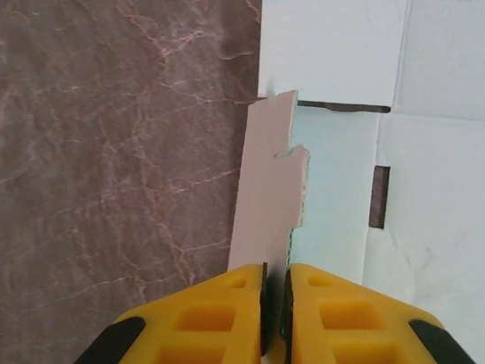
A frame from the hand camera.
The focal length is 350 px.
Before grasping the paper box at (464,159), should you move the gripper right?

Yes

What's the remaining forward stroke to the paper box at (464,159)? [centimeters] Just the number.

3.0

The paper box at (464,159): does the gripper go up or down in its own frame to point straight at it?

up

